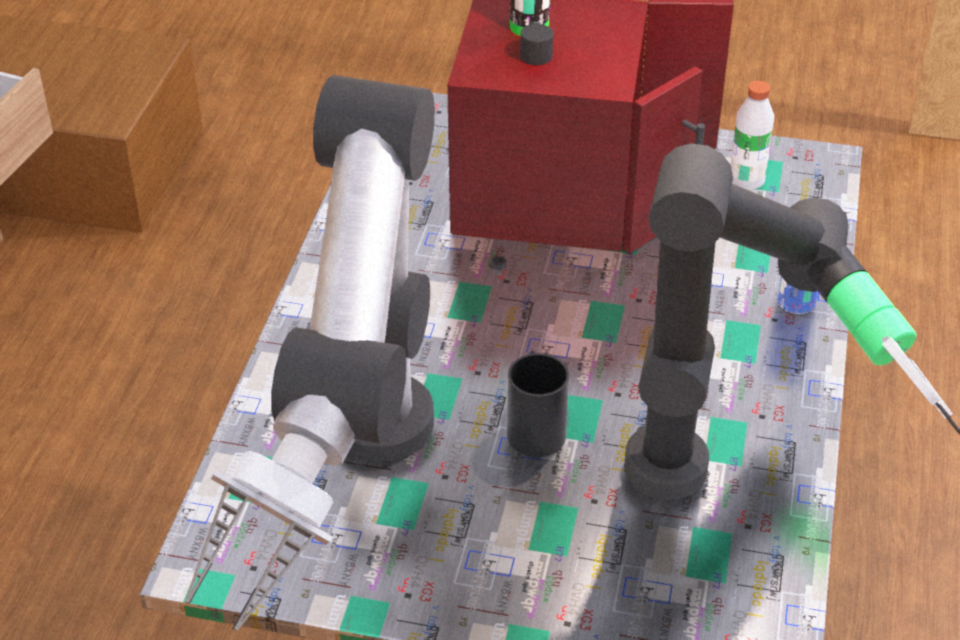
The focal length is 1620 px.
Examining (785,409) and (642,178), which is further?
(642,178)

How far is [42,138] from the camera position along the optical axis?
2.995m

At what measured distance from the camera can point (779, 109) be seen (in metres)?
3.658

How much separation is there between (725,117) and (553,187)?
1.468 m

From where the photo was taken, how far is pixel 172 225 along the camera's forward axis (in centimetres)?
336.1

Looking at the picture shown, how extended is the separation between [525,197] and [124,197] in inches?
50.09

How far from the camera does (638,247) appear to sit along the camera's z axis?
7.624ft

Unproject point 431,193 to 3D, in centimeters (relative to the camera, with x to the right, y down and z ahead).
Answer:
(-7.2, -18.9, 242.2)

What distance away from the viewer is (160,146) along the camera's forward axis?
3.368m

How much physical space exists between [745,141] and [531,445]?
63.5cm

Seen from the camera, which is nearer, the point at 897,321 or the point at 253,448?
the point at 897,321

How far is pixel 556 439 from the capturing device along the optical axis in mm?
2022

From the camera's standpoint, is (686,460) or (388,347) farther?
(686,460)

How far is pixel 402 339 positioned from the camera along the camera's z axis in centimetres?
188.9

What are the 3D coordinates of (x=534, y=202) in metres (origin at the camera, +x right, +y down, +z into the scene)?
(0.077, -0.165, 2.287)

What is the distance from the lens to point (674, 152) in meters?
1.732

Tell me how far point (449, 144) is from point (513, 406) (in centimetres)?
43.8
